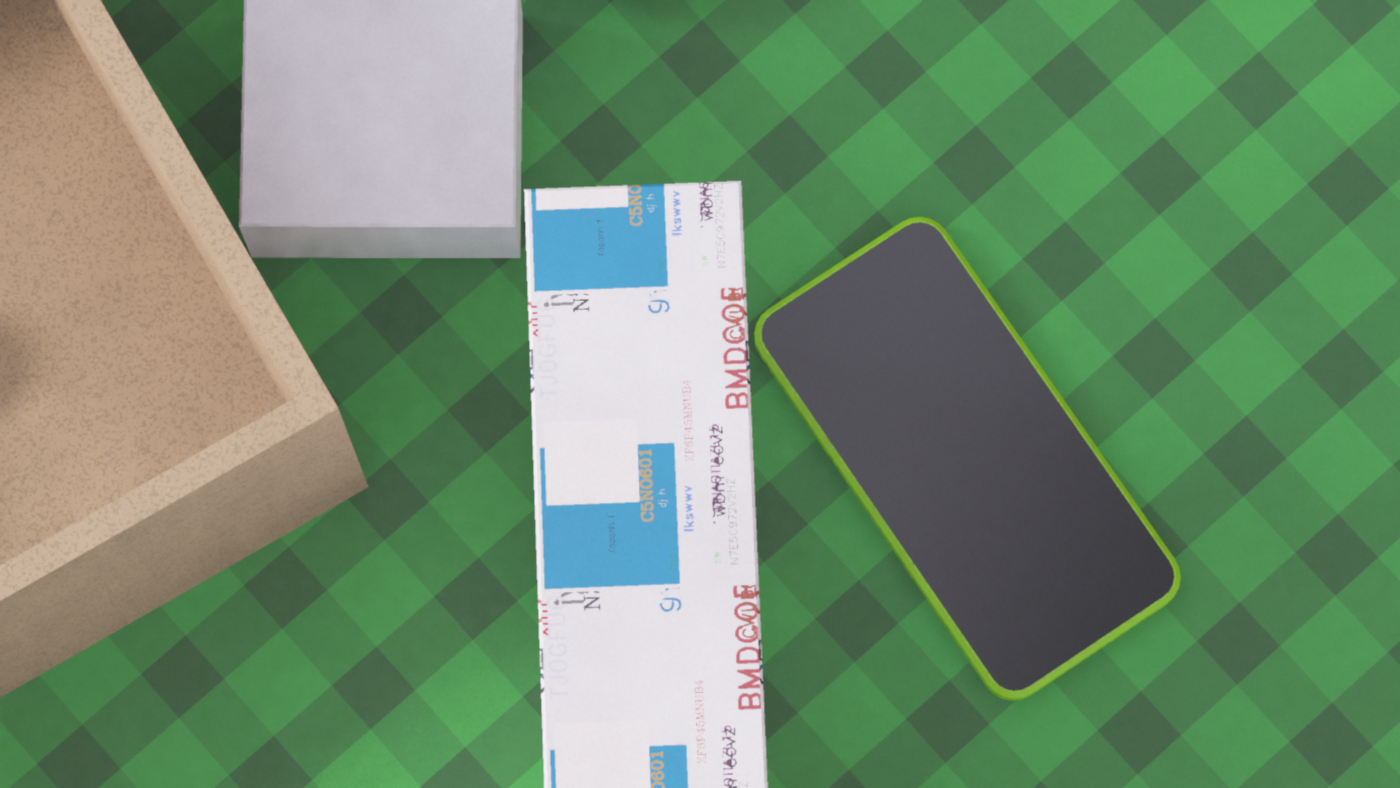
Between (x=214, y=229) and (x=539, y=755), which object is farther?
(x=539, y=755)

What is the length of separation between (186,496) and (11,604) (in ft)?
0.189

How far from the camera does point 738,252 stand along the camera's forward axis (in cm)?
117.4

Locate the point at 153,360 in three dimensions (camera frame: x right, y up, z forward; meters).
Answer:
(-0.167, 0.010, 1.368)

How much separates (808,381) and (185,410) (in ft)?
0.622

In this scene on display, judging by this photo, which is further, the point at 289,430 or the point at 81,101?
the point at 81,101

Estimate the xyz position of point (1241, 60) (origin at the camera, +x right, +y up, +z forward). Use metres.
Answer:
(0.168, 0.103, 1.391)

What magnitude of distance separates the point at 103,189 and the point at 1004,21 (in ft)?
0.929

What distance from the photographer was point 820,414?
136.0 centimetres

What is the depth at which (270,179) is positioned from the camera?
1.340 meters

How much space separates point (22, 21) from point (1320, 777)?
0.460m

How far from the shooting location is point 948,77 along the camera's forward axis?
1390 millimetres

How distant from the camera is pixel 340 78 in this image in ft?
4.417

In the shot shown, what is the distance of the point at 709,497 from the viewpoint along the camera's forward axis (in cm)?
116.1

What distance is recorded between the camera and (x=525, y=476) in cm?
136.4

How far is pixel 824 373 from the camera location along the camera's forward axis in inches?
53.64

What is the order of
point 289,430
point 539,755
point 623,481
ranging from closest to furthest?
point 623,481, point 289,430, point 539,755

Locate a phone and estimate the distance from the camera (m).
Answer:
(967, 458), 1.357 m
